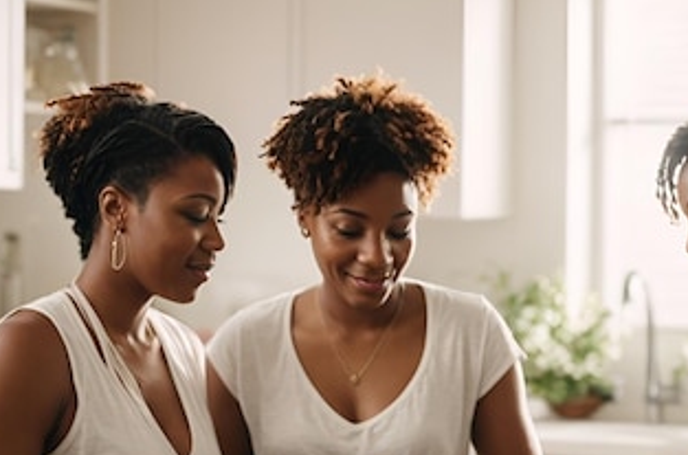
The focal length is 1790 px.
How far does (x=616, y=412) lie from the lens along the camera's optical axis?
505 cm

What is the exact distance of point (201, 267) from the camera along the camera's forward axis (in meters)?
2.54

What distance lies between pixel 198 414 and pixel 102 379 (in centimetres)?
22

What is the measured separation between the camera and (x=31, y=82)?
16.4 ft

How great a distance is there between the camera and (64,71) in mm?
5008

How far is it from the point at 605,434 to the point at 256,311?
200cm

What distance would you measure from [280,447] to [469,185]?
2.20 metres

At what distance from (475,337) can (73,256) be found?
8.37 ft

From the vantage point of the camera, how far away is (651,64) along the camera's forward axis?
17.0 feet

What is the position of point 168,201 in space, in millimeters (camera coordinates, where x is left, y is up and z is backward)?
(246, 37, -2503)

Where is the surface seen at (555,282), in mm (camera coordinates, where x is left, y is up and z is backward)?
(-593, -154, -5004)

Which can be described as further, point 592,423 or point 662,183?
point 592,423

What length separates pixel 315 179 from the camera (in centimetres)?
273

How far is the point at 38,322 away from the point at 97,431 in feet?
0.54

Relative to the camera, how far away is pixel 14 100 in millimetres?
4635

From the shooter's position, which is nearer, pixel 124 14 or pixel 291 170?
pixel 291 170

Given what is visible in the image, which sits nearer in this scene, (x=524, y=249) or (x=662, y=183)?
(x=662, y=183)

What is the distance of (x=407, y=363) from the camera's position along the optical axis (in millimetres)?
2773

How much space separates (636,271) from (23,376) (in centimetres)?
312

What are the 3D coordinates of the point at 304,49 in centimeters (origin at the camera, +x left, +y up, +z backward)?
(11, 50, -500)

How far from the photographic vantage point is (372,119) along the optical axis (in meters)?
2.75
